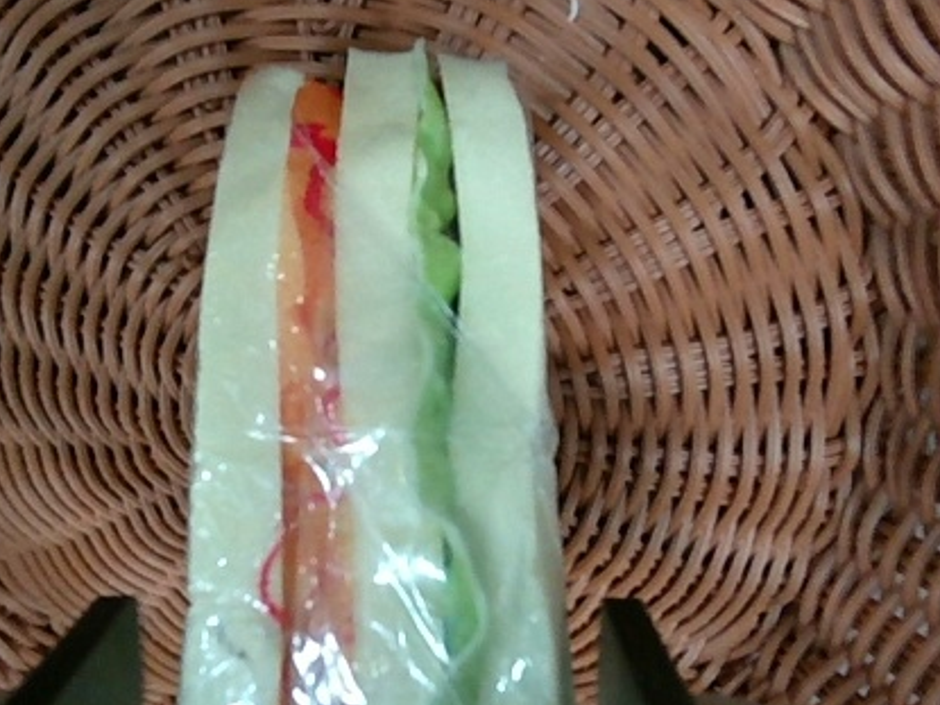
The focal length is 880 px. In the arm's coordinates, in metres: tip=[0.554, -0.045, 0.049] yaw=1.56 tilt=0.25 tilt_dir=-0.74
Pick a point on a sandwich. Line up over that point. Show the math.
Sandwich: pixel (368, 533)
Where the gripper would land: (412, 519)
Gap right in the picture ≈ 0.010 m, ignoring height (the point only appears left of the landing spot because of the viewpoint)
Gap up in the picture ≈ 0.043 m
Picture right, in the arm's axes = (cos(yaw), sin(yaw)) = (cos(1.56), sin(1.56)) = (0.011, 1.000)
Picture up, in the arm's axes = (-sin(yaw), cos(yaw)) = (-1.000, 0.011)
Move = gap right * picture right + gap up * picture up = 0.010 * (0.011, 1.000) + 0.043 * (-1.000, 0.011) = (-0.043, 0.010) m
Goal = tip + move = (0.554, -0.045) + (-0.043, 0.010) = (0.511, -0.035) m
Distance to move = sqrt((-0.043)^2 + 0.010^2) = 0.044 m
Already lined up (within 0.02 m)? 0.044 >= 0.02, so no
